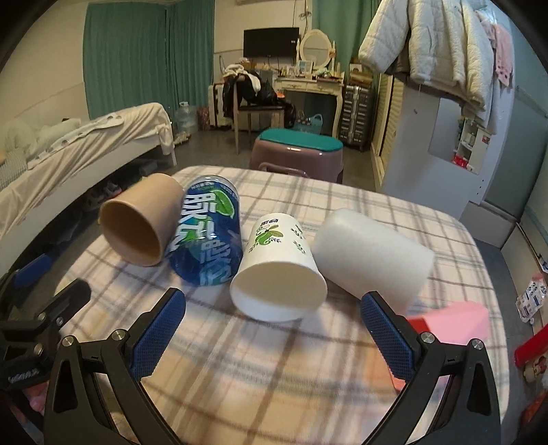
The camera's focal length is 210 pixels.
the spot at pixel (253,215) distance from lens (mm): 282
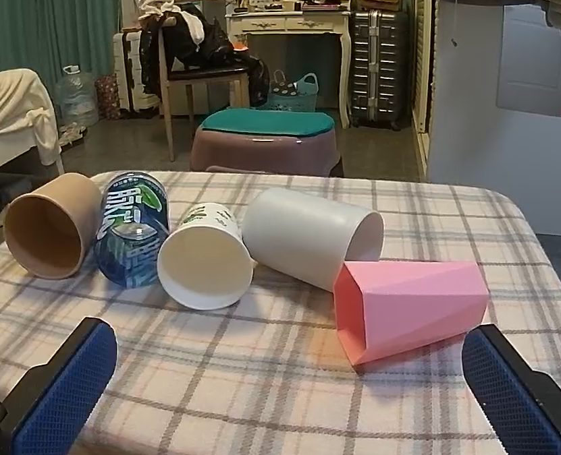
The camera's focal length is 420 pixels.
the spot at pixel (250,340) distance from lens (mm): 290
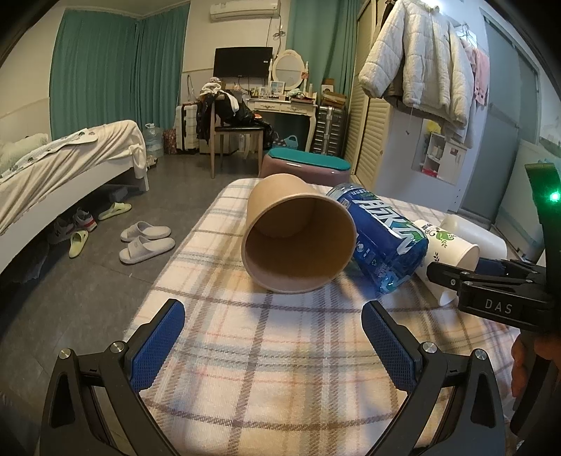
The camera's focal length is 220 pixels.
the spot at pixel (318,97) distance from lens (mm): 1992
